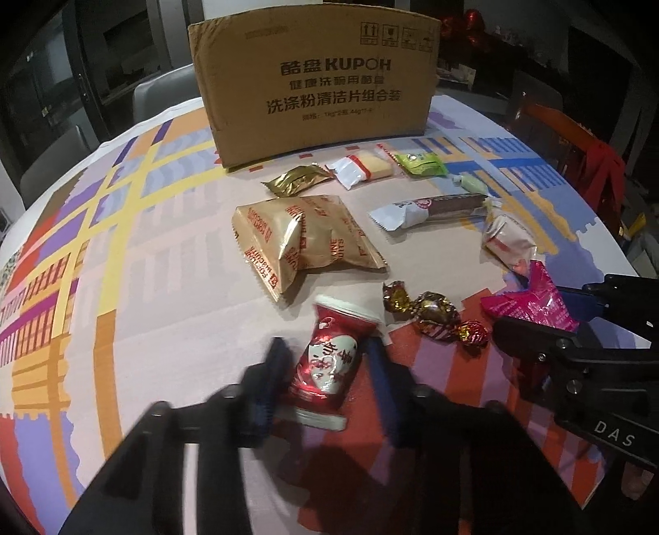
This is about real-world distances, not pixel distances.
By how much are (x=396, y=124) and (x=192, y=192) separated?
0.222m

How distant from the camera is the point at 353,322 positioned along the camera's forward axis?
118 millimetres

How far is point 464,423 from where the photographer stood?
0.203ft

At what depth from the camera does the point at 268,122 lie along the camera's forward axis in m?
0.188

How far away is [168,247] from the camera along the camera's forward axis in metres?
0.169

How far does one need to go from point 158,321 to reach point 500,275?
23.0cm

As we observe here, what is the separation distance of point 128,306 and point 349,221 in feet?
0.543

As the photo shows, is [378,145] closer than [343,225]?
No

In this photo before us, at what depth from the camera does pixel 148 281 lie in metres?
0.153

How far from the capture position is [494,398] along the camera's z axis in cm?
10.4

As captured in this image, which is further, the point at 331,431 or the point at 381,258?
the point at 381,258

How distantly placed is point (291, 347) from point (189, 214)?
14.7 centimetres

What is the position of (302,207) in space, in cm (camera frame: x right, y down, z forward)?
(-1.2, -3.7, 12.6)

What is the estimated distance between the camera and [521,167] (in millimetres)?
230

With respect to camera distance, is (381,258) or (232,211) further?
(232,211)

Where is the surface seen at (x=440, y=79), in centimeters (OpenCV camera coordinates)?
(99.8, -175.0, 151.7)

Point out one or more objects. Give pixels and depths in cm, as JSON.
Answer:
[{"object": "small gold packet", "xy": [299, 179], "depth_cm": 18.8}, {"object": "puffy gold bag", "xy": [305, 243], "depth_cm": 12.5}, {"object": "cardboard box", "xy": [317, 87], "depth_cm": 17.2}, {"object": "small red cup", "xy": [330, 362], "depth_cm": 10.5}, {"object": "desk", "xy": [165, 329], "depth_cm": 13.2}]

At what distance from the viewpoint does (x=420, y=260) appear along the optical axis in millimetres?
154
